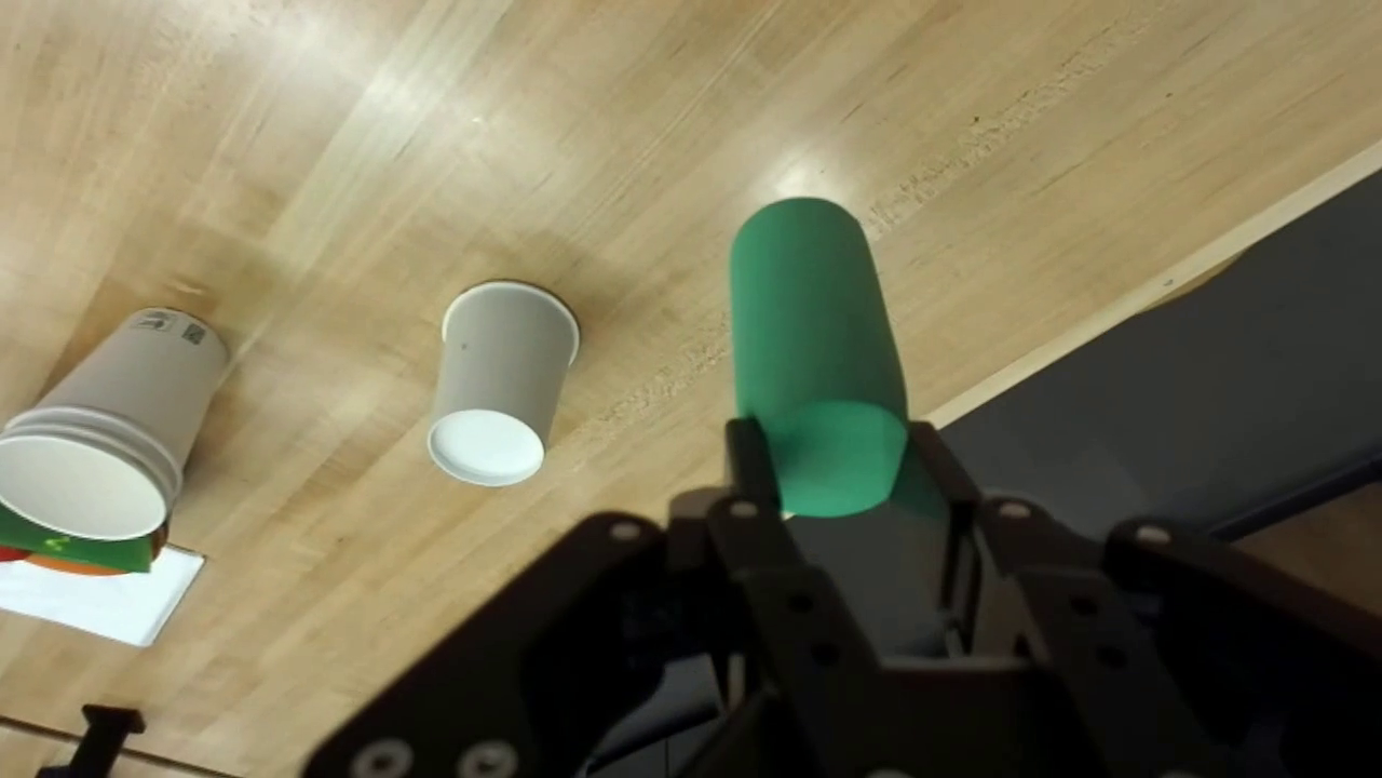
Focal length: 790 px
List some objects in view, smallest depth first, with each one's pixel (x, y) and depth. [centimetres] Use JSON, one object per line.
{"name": "white paper cup", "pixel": [103, 455], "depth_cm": 37.7}
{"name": "white paper cup", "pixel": [509, 350], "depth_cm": 41.2}
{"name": "green snack packet", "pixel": [134, 554], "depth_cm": 47.8}
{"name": "white paper sheet", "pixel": [132, 608], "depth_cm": 66.2}

